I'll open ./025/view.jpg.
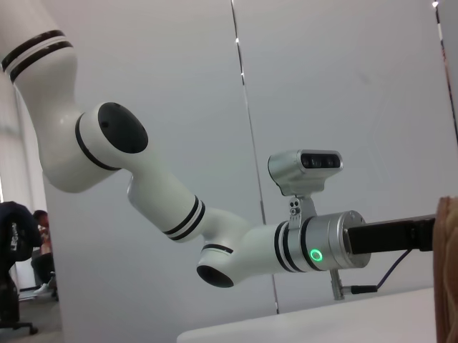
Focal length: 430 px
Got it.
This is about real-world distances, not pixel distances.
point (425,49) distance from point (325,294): 51.9 centimetres
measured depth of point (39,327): 334.6 centimetres
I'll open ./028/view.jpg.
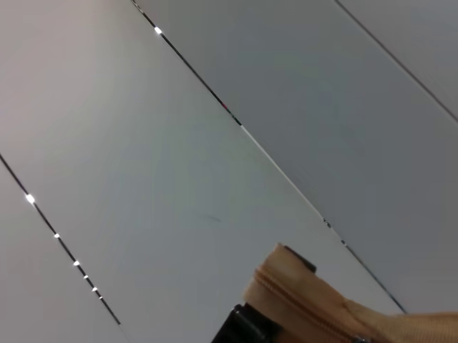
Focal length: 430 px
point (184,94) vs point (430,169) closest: Point (430,169)
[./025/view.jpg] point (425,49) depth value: 86.0 centimetres
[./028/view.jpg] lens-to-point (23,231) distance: 75.3 centimetres
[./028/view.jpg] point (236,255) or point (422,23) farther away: Point (236,255)
